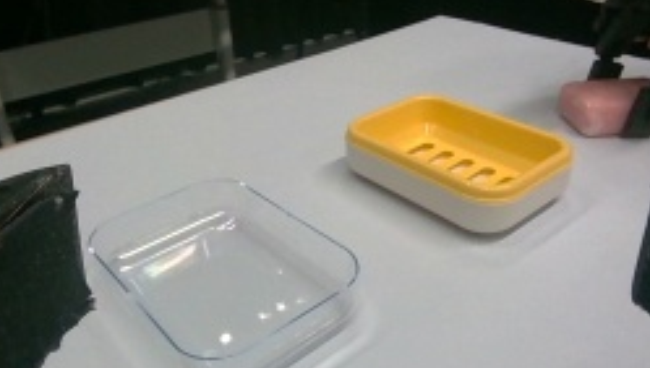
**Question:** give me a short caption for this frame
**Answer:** Soap dish and clear lid on table

**Question:** Tell me the distance from the viewpoint to point (578,291). Round it.
**Answer:** 29 cm

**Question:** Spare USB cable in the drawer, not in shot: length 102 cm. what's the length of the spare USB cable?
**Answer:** 102 cm

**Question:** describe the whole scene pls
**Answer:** A yellow and white soap dish with slots sits on a white table, with a clear plastic tray or lid in front of it to the left. At the upper right, a pink block that looks like soap is next to a black gripper-like device. Dark gripper parts show at the left and right edges, and the background is mostly dark.

**Question:** Tell me how much more distant point (257,259) is than point (606,340). Round it.
**Answer:** 6 cm

**Question:** Find the distance between the yellow soap dish seen at (458,155) and the camera. Round it.
**Answer:** 41 cm

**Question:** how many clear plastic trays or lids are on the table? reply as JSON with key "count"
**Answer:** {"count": 1}

